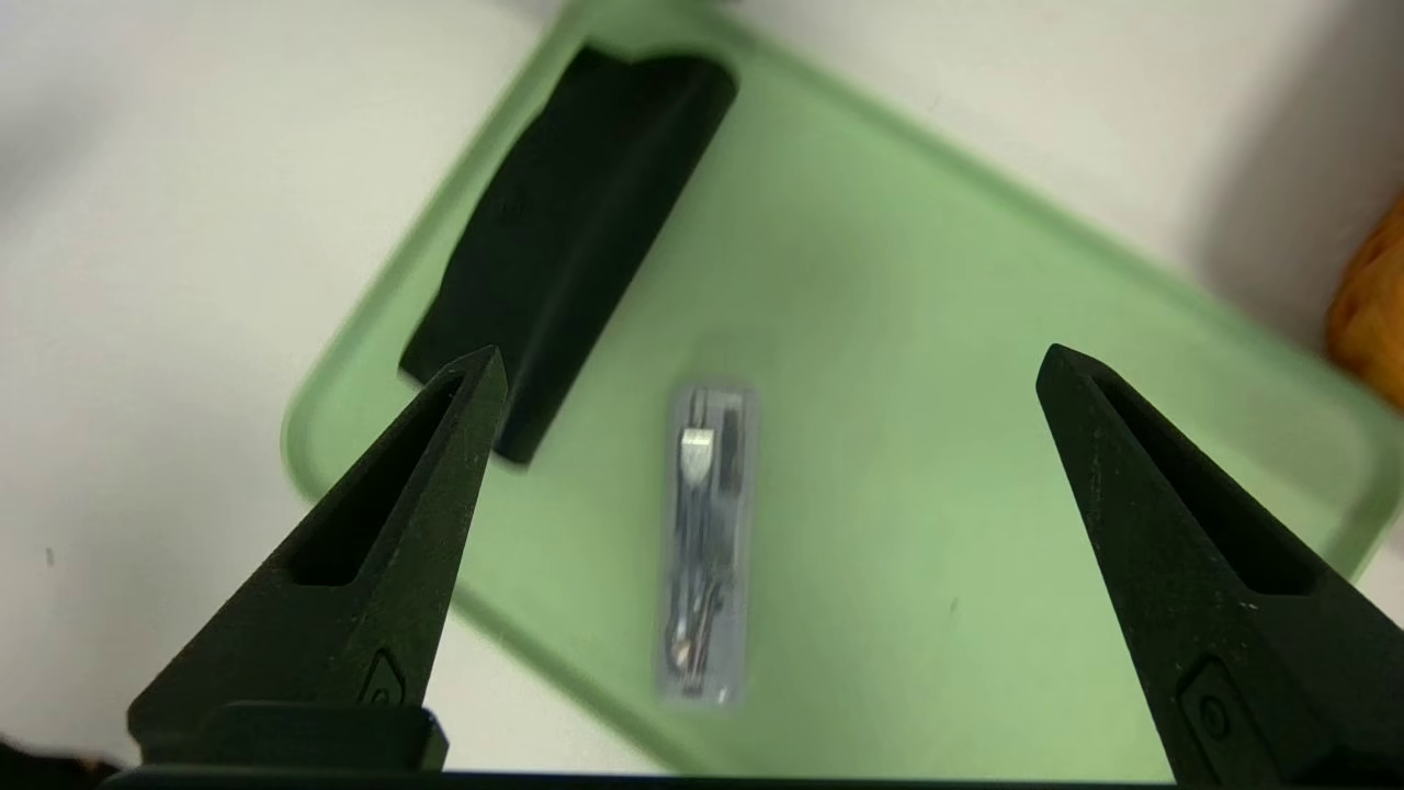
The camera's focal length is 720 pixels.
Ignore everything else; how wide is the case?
3 centimetres
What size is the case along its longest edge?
12 centimetres
